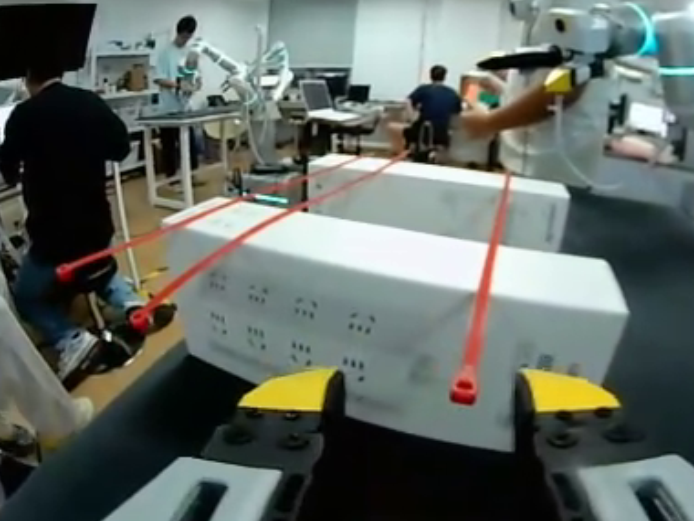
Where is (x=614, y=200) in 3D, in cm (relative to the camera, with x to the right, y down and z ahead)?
(60.1, -12.4, 71.8)

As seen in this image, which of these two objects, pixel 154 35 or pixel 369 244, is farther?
pixel 154 35

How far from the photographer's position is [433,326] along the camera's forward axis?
0.18 metres

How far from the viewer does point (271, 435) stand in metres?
0.08

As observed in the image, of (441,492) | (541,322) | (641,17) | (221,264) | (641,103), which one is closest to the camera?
(541,322)

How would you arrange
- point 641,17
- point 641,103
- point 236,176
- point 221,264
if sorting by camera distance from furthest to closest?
point 641,103 → point 236,176 → point 641,17 → point 221,264

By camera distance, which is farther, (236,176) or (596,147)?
(236,176)

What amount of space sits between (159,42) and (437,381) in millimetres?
5404

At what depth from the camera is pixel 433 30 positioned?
4506mm

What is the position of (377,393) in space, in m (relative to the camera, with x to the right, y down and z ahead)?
(0.015, 0.079, 0.219)

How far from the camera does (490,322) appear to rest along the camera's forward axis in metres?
0.17

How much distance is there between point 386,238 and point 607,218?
0.59 meters

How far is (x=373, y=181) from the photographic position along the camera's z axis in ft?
1.31

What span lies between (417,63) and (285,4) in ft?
7.78

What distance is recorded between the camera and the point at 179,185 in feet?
11.94

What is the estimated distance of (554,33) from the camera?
0.45 metres

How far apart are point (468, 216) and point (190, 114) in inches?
127.50

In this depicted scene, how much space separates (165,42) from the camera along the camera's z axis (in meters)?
4.13

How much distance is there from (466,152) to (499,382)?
477.9cm

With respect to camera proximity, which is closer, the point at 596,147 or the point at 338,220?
the point at 338,220

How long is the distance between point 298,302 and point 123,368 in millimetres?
1497

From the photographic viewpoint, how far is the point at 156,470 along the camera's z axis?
188 mm

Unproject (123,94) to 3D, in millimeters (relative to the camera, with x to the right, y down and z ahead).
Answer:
(-2680, -1717, 3612)
